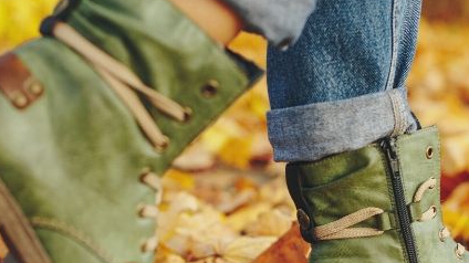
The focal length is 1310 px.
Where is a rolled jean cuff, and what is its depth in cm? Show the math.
Location: (337, 125)
Endpoints: (270, 139), (409, 109)
Size in pixels = sqrt((409 - 270)^2 + (139 - 109)^2) = 142 px
True size ≈ 13.2 cm
Distance from the camera = focal length * true size / size in pixels = 1310 * 13.2 / 142 = 121.8 cm
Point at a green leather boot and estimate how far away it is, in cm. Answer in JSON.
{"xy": [405, 262], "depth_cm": 127.0}
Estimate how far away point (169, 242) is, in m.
1.713
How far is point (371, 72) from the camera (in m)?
1.210
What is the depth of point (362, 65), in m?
1.208
